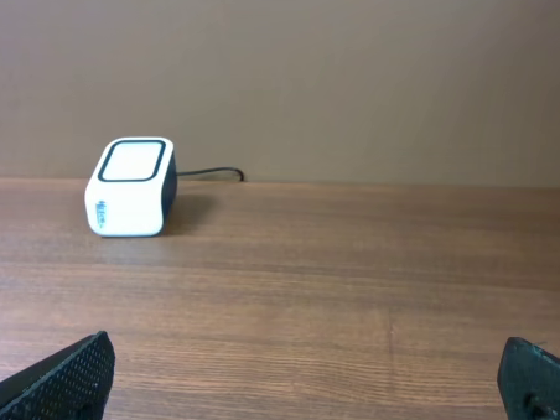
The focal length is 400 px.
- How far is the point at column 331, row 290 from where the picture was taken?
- I'd estimate 39.6 centimeters.
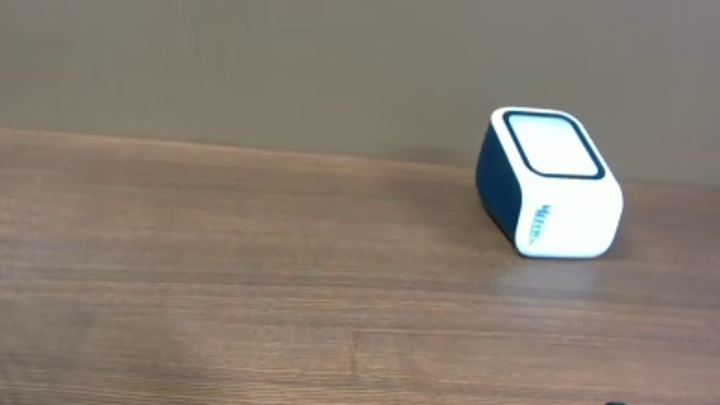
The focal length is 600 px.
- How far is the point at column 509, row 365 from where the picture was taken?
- I'd estimate 39.1 centimeters.
